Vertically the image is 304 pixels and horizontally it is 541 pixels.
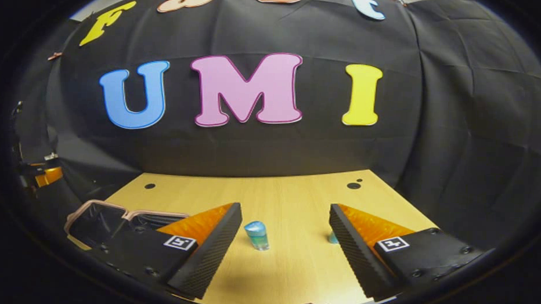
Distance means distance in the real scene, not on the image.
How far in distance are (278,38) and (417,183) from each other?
985mm

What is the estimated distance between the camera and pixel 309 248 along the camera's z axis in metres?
0.383

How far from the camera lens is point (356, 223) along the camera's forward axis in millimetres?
104

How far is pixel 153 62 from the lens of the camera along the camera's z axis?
0.434 meters

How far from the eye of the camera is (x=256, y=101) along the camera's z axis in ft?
1.855

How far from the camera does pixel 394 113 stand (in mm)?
613

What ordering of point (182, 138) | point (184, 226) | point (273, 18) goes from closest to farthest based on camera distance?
point (184, 226)
point (273, 18)
point (182, 138)

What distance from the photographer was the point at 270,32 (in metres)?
0.450

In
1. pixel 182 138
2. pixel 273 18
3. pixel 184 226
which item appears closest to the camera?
pixel 184 226

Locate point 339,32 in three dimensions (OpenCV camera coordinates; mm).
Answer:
(247, -502, 454)

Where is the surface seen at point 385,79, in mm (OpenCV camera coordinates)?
(466, -339, 539)

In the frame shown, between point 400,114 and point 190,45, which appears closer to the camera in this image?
point 190,45

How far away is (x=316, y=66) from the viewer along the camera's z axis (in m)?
0.520

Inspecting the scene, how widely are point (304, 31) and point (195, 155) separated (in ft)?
2.216

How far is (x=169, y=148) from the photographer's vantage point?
0.633m

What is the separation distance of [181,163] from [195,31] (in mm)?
602

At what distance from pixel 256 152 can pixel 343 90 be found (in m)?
0.421

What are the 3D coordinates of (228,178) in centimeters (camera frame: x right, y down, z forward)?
(-18.5, 13.6, 75.9)

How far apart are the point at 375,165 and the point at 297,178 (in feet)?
1.307

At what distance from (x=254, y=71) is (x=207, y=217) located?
53.1 centimetres

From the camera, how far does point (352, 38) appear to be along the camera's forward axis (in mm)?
463

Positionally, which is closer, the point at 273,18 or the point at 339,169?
the point at 273,18
